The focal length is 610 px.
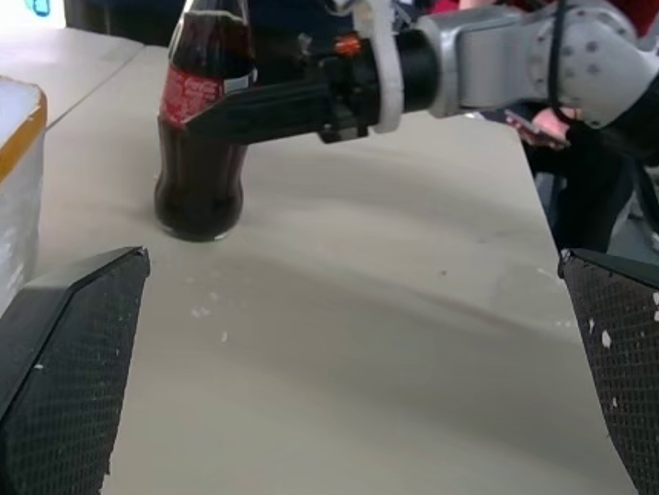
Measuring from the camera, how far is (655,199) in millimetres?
385

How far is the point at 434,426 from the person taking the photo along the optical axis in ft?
0.968

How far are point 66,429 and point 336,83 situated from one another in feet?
0.941

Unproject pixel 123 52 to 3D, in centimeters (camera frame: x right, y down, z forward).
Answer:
(-21.9, -20.7, 62.3)

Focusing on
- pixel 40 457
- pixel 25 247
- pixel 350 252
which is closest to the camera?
pixel 40 457

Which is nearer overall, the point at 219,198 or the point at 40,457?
the point at 40,457

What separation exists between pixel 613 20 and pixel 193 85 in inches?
9.16

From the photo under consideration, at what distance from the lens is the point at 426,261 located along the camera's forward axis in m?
0.407

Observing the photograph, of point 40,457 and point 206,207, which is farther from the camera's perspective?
point 206,207

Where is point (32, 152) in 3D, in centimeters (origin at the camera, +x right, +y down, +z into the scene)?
(-13.9, -4.5, 27.5)

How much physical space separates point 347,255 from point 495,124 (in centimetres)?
34.4

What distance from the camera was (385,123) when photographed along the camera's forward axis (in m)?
0.342

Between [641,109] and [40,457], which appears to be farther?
[641,109]

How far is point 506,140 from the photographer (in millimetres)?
628

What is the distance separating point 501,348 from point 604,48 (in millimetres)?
177

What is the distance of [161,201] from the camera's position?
366 millimetres

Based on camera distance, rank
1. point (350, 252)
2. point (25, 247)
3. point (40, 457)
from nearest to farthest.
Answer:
point (40, 457), point (25, 247), point (350, 252)

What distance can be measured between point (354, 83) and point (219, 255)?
0.429ft

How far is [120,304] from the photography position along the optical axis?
0.088m

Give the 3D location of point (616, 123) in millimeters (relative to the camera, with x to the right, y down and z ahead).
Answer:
(168, -73, 356)

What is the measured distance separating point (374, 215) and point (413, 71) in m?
0.127

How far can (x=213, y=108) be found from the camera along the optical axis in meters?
0.325

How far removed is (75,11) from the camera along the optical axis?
767mm
